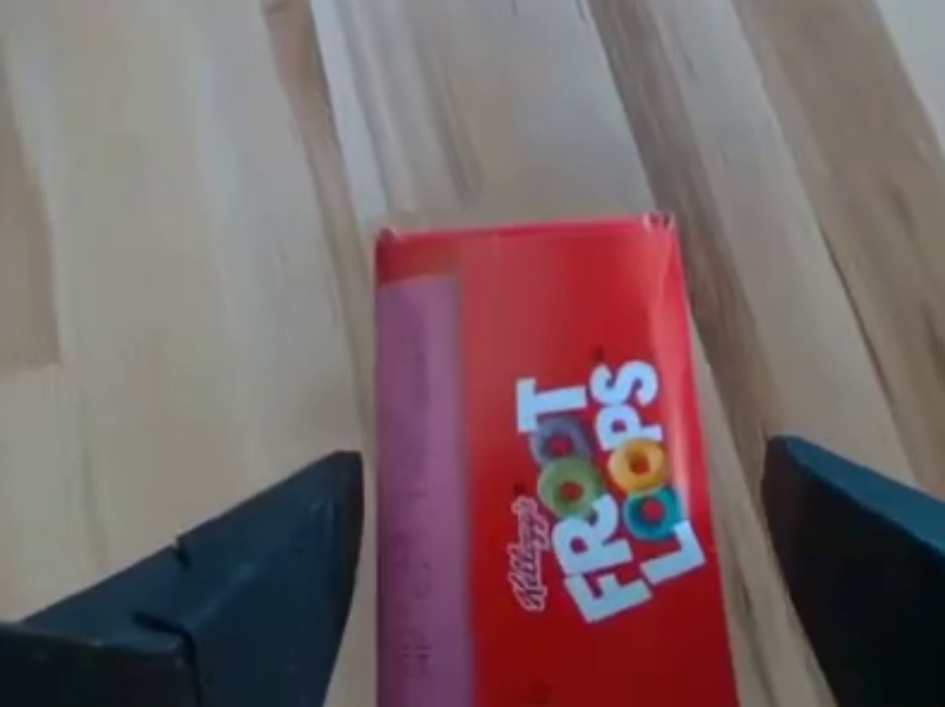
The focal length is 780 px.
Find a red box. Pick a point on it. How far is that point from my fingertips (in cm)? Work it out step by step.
Where the fingertips would meet: pixel (567, 469), depth ~ 10.9 cm
Red box: pixel (552, 609), depth ~ 8.9 cm
Ahead = object depth - fingertip depth = 8.9 - 10.9 = -2.0 cm
Right of the fingertips ~ -0.4 cm
Down from the fingertips ~ 1.3 cm
Distance = sqrt(ahead**2 + right**2 + down**2) = sqrt((-2.0)**2 + (-0.4)**2 + 1.3**2) = 2.4 cm
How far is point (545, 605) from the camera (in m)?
0.09
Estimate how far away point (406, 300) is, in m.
0.10
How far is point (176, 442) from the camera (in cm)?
22.2
